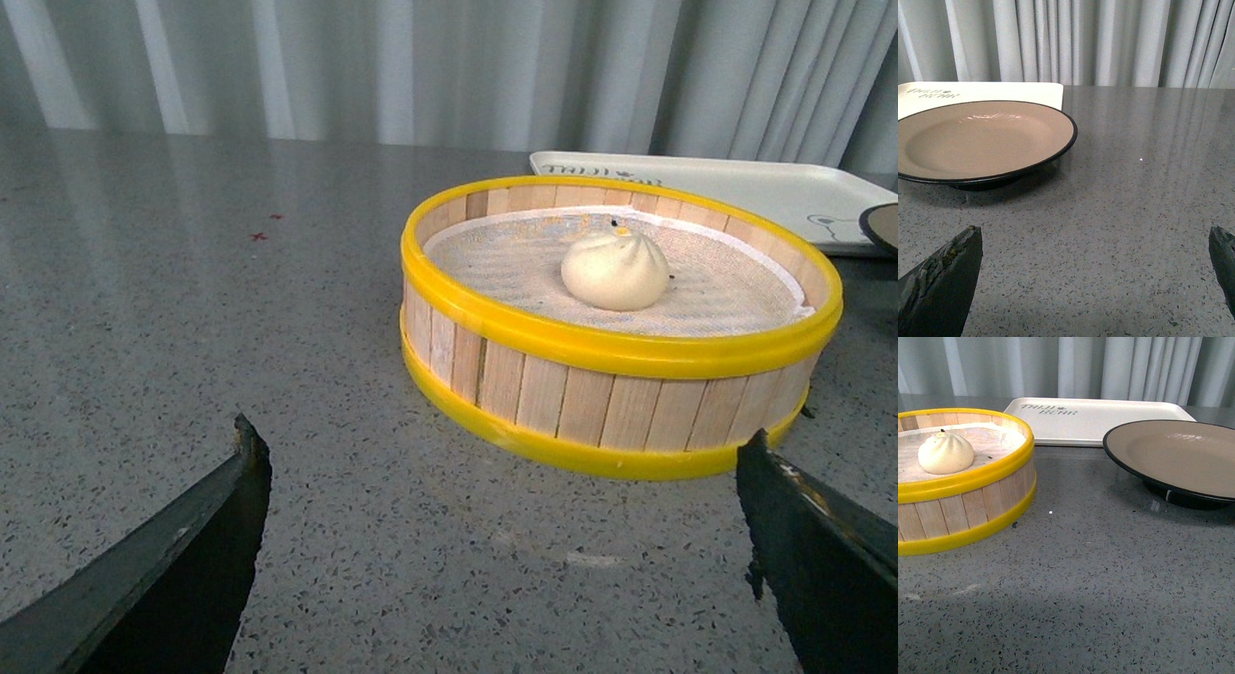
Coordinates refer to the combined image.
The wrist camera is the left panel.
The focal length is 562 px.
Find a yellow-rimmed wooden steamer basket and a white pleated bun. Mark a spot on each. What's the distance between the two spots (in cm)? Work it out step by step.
Yellow-rimmed wooden steamer basket: at (618, 408), depth ≈ 21.6 cm
White pleated bun: at (615, 269), depth ≈ 28.9 cm
Offset across the image ≈ 6.6 cm
Depth offset = 28.9 − 21.6 = 7.3 cm
Straight-line distance = √(offset across the image² + depth offset²) = √(6.6² + 7.3²) = 9.8 cm
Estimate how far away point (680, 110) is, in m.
0.72
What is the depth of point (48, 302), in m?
0.34
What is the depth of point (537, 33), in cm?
64.9
